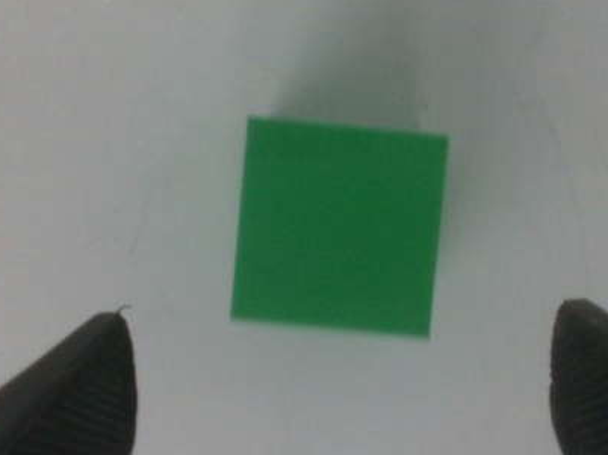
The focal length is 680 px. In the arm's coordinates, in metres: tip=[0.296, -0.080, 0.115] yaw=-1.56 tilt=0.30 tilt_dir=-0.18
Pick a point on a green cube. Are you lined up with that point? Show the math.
Green cube: pixel (342, 227)
Going straight down, the gripper lands at: (324, 293)
Offset right in the image ~ 0.005 m
Offset up in the image ~ 0.017 m
Image right, in the arm's axes = (cos(yaw), sin(yaw)) = (cos(-1.56), sin(-1.56)) = (0.011, -1.000)
Image up, in the arm's axes = (-sin(yaw), cos(yaw)) = (1.000, 0.011)
Move = offset right * image right + offset up * image up = 0.005 * (0.011, -1.000) + 0.017 * (1.000, 0.011) = (0.017, -0.005) m
Target = tip + move = (0.296, -0.080) + (0.017, -0.005) = (0.313, -0.085) m
Length of the move = sqrt(0.017**2 + (-0.005)**2) = 0.018 m
Lined up (within 0.02 m)? 0.018 < 0.02, so yes
